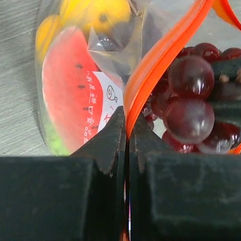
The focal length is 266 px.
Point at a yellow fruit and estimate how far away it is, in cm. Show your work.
Pixel: (93, 2)
Edges: (60, 6), (127, 2)
Span in pixels = sqrt((127 - 60)**2 + (6 - 2)**2) = 67 px
Actual span ~ 6.4 cm
Depth = focal length * actual span / span in pixels = 266 * 6.4 / 67 = 25.4 cm
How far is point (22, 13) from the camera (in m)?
0.31
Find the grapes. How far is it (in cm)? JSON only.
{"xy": [192, 101], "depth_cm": 11.6}
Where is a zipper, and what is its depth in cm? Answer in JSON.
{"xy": [170, 42], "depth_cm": 12.0}
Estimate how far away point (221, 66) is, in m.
0.13
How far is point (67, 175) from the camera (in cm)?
3.3
